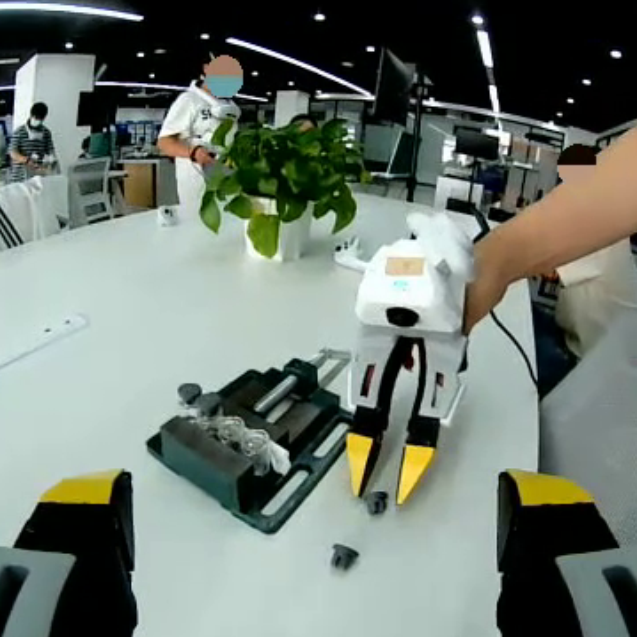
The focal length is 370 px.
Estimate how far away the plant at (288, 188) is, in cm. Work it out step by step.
Real span ≈ 27.5 cm
Edge pixels: (204, 196), (346, 184)
Apparent span = √((346 - 204)² + (196 - 184)²) = 143 px
Depth = focal length · real span / apparent span = 370 · 27.5 / 143 = 71.2 cm
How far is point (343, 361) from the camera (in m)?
0.436
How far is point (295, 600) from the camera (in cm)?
18.2
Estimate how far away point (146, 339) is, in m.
0.451
